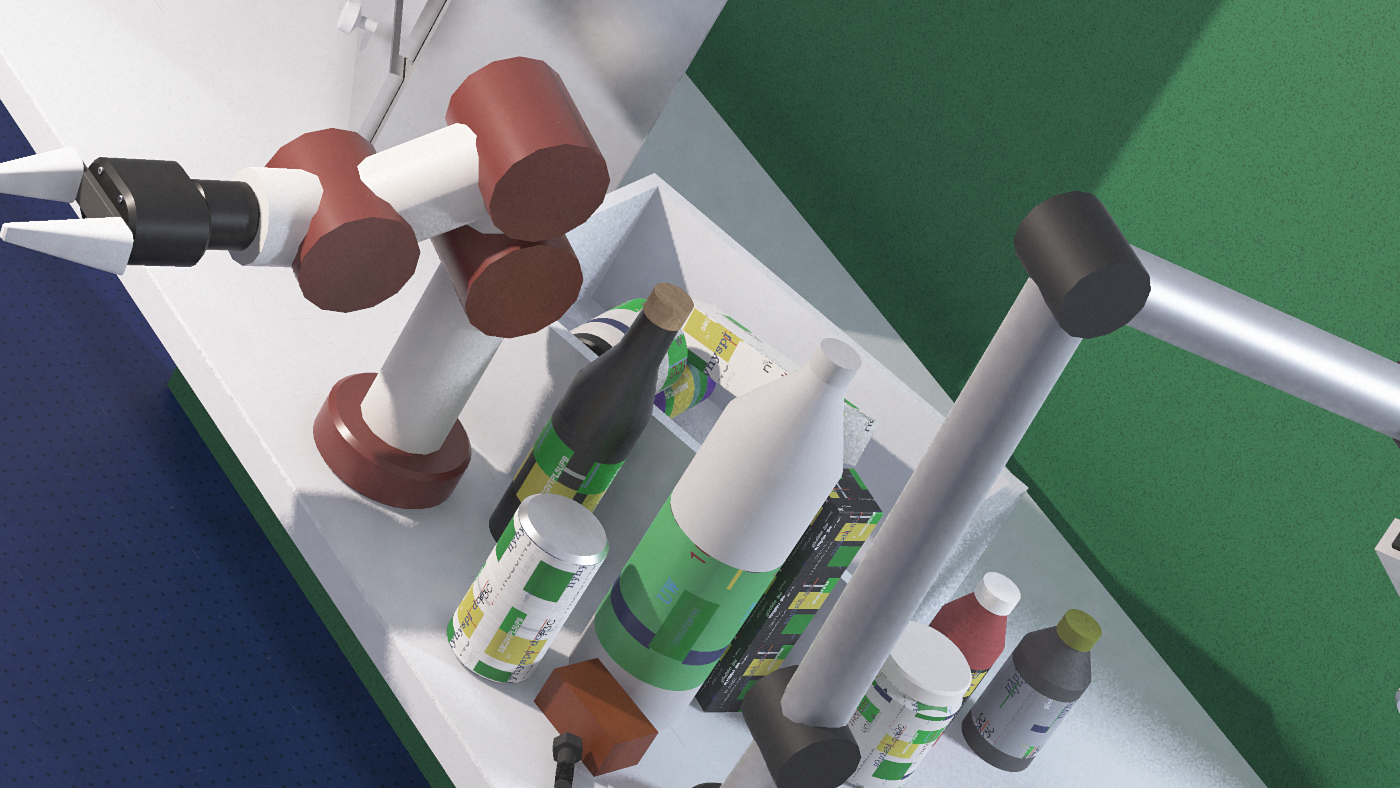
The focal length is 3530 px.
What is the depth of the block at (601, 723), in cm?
235.3
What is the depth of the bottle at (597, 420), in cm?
242.2
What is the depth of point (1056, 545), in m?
2.831
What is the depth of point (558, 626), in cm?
234.5
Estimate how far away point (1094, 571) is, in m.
2.927
